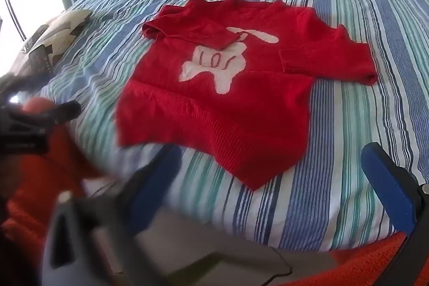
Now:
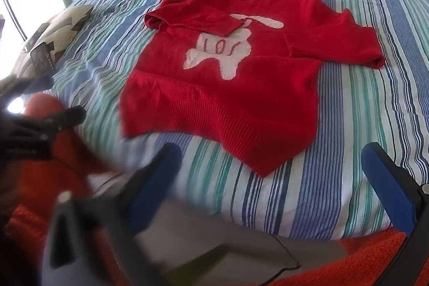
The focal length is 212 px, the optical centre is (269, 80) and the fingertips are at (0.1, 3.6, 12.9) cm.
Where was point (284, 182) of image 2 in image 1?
[274, 195]
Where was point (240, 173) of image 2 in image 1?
[232, 186]
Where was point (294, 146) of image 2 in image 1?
[284, 161]
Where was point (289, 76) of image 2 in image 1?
[282, 92]
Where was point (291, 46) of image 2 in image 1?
[285, 62]
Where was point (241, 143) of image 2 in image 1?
[232, 157]
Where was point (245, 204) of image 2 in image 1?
[236, 215]
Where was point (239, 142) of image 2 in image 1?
[231, 156]
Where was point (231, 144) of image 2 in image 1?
[223, 158]
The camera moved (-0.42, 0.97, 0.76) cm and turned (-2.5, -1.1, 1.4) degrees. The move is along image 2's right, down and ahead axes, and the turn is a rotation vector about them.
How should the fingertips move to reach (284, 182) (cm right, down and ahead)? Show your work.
Same point in image 1: (274, 195)
Lens distortion: too large to triangulate
Depth ≈ 23.0 cm
Right of the camera ≈ 1.8 cm
Down from the camera ≈ 12.1 cm
Offset = (right, down, depth) - fingertips = (1.8, 12.1, 23.0) - (0.1, 3.6, 12.9) = (1.7, 8.5, 10.1) cm
Between the fingers? no
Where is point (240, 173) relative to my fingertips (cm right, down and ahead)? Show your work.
Same point in image 1: (232, 186)
Lens distortion: too large to triangulate
Depth ≈ 23.8 cm
Right of the camera ≈ -3.5 cm
Down from the camera ≈ 11.3 cm
Offset = (right, down, depth) - fingertips = (-3.5, 11.3, 23.8) - (0.1, 3.6, 12.9) = (-3.6, 7.7, 10.9) cm
Between the fingers? no
